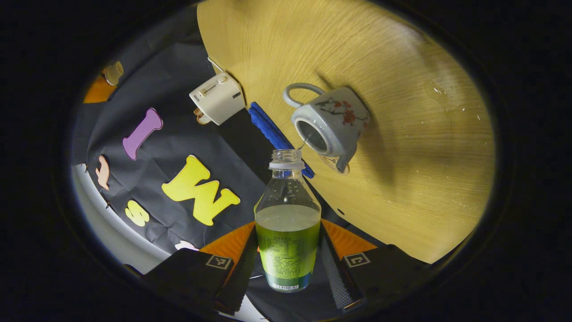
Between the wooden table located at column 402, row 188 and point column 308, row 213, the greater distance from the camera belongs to the wooden table located at column 402, row 188.
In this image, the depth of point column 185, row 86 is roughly 17 inches.
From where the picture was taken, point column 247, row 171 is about 24 inches away.
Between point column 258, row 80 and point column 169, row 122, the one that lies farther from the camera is point column 169, row 122.
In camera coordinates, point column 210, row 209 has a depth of 23 inches.
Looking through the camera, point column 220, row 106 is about 15 inches away.
